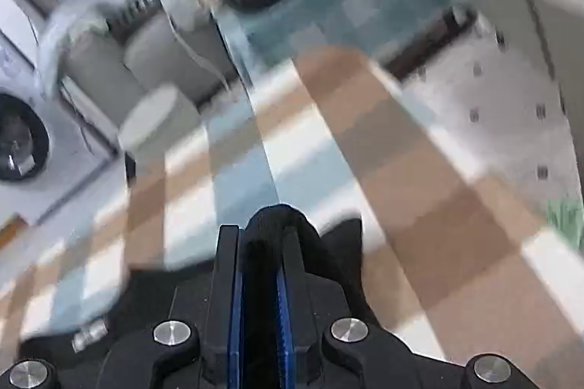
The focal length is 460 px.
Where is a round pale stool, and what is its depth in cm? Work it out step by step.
Position in the image: (163, 117)
Endpoints: (127, 153), (186, 98)
Span in pixels = √((186 − 127)² + (153 − 98)²) = 81 px
True span ≈ 28.8 cm
Distance from the camera = focal length × true span / span in pixels = 460 × 28.8 / 81 = 163.6 cm
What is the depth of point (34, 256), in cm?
197.5
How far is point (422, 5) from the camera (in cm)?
110.2
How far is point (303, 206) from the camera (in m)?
0.384
